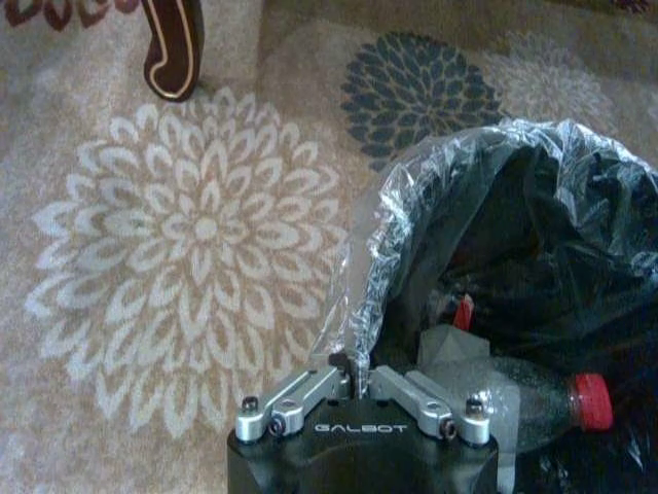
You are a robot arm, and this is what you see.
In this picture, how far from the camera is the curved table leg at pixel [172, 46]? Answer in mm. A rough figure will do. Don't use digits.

Five hundred eleven millimetres.

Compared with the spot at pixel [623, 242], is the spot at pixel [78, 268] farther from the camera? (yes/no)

Yes.

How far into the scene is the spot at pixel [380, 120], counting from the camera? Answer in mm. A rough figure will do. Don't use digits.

Six hundred fifty-one millimetres.

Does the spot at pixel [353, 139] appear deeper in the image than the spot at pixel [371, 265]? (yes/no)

Yes.

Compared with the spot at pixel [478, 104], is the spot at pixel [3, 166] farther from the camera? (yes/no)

No.

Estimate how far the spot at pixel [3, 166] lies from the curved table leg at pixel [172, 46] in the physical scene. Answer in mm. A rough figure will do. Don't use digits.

Two hundred seventy-three millimetres.

